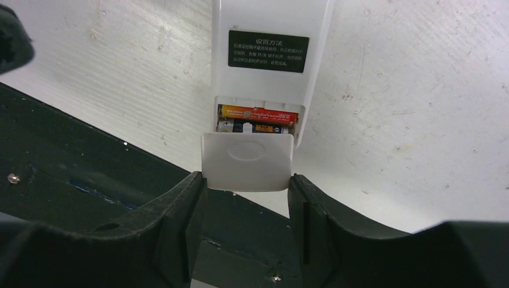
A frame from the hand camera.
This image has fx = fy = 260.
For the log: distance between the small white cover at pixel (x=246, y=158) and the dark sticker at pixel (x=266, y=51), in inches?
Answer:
about 2.2 in
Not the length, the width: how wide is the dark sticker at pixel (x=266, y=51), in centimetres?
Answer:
about 1.6 cm
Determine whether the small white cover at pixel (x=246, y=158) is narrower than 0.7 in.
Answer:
no
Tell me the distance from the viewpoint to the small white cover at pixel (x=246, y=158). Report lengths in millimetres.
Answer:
about 139 mm
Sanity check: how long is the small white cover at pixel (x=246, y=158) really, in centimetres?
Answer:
about 4.8 cm
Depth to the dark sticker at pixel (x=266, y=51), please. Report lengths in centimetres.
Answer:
about 12.3 cm
